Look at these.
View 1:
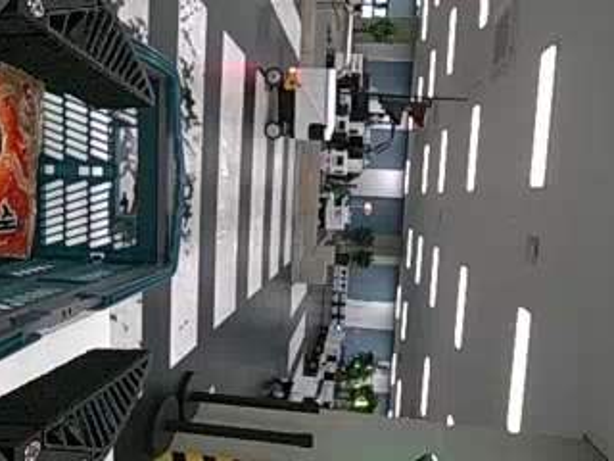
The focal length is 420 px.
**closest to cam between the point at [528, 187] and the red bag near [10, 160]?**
the red bag near [10, 160]

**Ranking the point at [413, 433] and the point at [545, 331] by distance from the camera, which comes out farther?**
the point at [545, 331]

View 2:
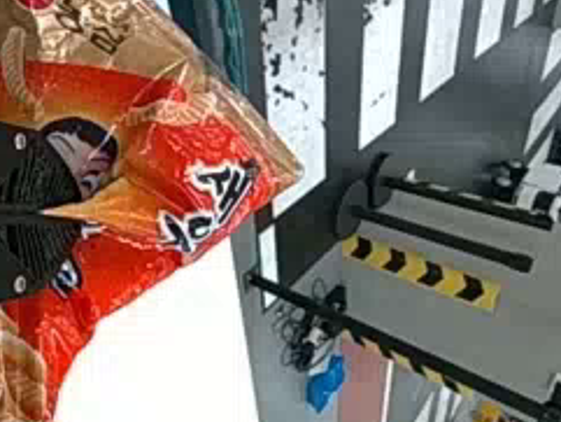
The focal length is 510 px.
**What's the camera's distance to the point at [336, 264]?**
~281 centimetres

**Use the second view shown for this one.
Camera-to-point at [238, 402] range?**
~75 centimetres

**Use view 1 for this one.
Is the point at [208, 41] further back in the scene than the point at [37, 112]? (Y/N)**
Y

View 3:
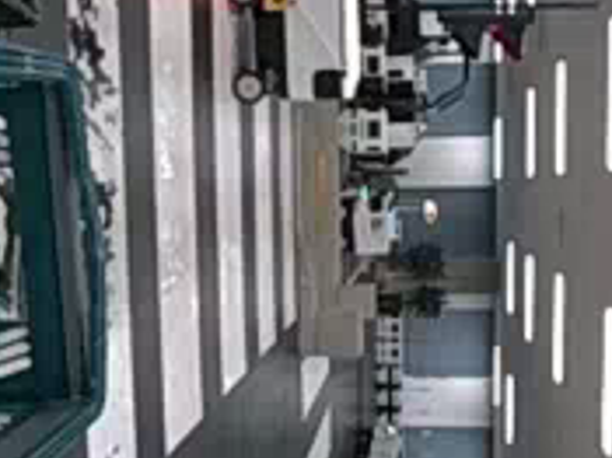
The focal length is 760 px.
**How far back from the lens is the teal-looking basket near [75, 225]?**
~43 centimetres

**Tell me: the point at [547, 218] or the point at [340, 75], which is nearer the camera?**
the point at [340, 75]

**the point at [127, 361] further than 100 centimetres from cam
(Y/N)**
Y

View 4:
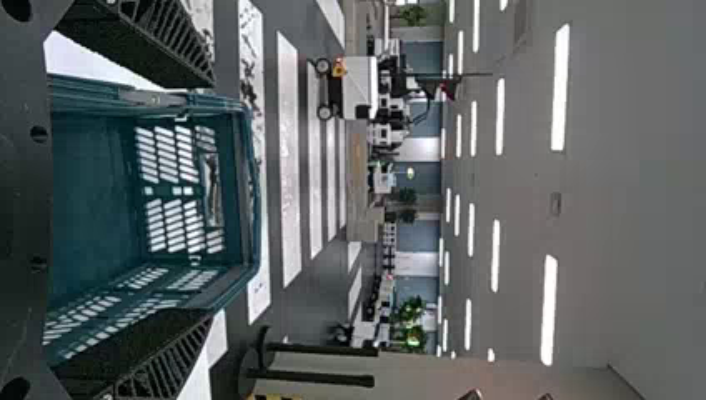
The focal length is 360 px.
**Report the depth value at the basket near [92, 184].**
~39 centimetres

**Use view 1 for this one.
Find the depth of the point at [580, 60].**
~322 centimetres

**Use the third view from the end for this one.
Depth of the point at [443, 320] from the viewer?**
~259 centimetres

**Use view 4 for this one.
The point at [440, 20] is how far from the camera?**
~1333 centimetres

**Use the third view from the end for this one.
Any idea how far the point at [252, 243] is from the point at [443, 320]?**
~115 centimetres

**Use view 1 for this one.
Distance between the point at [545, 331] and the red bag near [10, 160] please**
~399 centimetres

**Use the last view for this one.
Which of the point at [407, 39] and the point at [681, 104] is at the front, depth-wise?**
the point at [681, 104]

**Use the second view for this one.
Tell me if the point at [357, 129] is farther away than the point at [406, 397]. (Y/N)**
N

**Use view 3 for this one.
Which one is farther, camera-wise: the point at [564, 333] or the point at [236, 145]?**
the point at [564, 333]

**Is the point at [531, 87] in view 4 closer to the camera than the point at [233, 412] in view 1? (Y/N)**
N

